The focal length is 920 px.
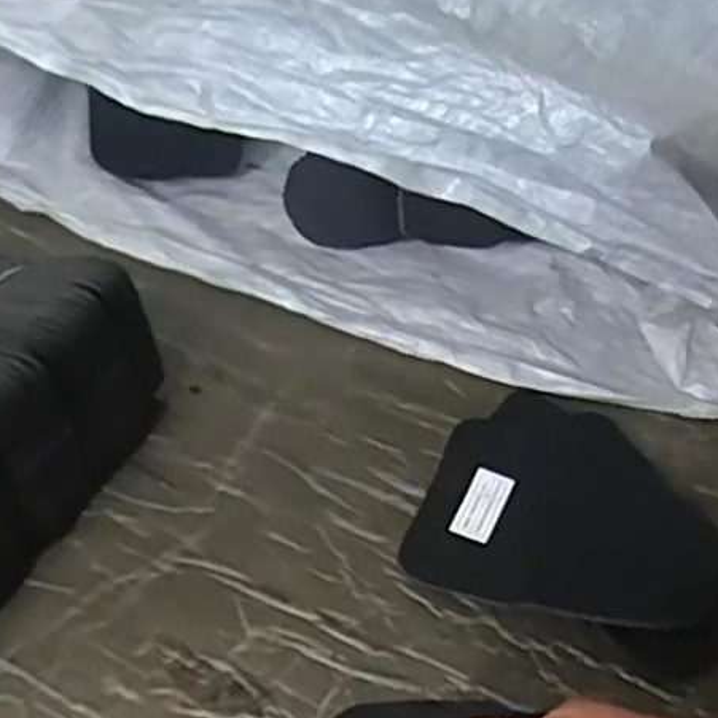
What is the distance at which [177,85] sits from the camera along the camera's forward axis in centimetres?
45.9

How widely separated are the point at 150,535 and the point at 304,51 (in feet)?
0.87

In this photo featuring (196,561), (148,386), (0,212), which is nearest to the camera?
(196,561)

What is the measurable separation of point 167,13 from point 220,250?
199mm

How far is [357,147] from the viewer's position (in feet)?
1.45

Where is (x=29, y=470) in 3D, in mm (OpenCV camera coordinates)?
(-162, 54, 459)

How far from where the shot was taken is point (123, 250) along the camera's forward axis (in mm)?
639

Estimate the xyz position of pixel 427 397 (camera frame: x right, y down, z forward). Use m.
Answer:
(0.042, 0.023, 0.562)

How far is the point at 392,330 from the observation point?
0.58m

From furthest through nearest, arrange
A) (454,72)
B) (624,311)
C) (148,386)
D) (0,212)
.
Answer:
(0,212)
(624,311)
(148,386)
(454,72)

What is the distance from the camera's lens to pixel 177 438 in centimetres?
54.3

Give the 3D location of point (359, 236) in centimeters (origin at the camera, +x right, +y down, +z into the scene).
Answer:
(0.0, -8.7, 63.9)

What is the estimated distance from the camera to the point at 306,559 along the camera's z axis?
0.49 m

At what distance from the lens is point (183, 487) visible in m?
0.52

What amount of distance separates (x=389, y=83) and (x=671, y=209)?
0.14 meters

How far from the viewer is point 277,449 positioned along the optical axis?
21.08 inches

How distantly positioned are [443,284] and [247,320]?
0.14 meters

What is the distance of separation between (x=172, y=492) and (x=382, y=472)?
4.66 inches

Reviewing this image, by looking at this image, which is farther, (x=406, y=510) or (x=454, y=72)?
(x=406, y=510)

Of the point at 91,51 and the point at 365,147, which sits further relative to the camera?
the point at 91,51

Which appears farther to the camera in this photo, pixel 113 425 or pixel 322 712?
pixel 113 425

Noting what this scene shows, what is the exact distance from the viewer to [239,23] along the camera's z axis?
0.45 meters

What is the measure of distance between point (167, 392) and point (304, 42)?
23.4cm
